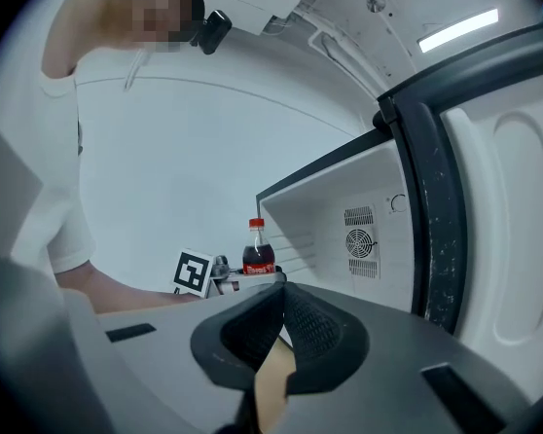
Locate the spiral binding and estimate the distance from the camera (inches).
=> not in frame
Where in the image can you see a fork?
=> no fork visible
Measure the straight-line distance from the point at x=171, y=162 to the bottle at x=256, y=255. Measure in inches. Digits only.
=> 28.9
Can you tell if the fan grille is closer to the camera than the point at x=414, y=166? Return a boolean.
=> false
